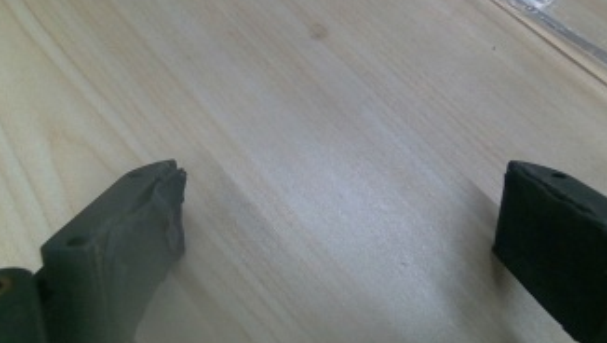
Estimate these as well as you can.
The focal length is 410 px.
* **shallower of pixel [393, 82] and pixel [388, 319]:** pixel [388, 319]
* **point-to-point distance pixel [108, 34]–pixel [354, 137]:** 8cm
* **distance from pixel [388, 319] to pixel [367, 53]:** 8cm
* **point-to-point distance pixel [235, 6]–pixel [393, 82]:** 6cm
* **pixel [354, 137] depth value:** 11cm
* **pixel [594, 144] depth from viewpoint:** 11cm
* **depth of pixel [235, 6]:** 13cm
